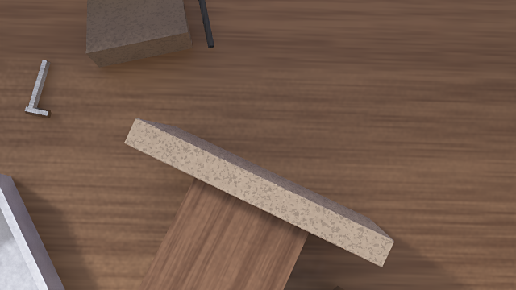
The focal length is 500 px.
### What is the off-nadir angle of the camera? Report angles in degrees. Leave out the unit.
10

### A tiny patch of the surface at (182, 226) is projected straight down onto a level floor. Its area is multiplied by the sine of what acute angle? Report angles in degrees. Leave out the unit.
90

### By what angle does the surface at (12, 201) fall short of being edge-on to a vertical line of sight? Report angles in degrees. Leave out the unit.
0

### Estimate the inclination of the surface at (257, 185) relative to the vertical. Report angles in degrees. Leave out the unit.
79

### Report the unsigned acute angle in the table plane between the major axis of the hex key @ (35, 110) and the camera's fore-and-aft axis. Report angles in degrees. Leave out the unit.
11

